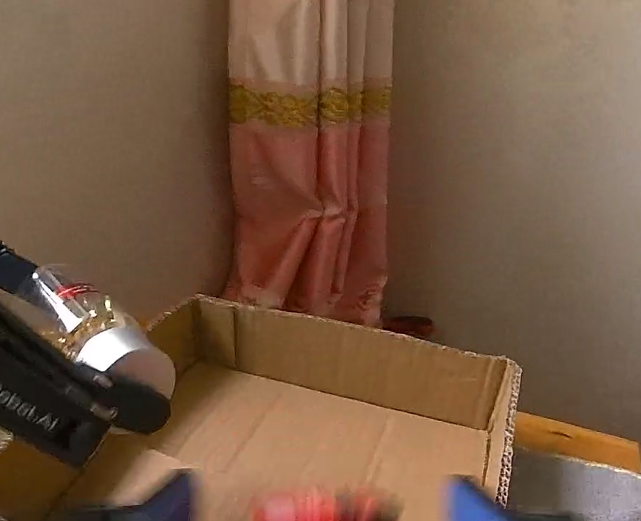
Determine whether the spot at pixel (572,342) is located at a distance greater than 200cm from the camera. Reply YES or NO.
NO
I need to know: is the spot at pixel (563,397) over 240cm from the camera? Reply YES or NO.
NO
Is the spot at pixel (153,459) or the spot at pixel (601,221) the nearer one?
the spot at pixel (153,459)
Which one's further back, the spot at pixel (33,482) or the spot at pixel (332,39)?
the spot at pixel (332,39)
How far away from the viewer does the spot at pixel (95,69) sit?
56.1cm
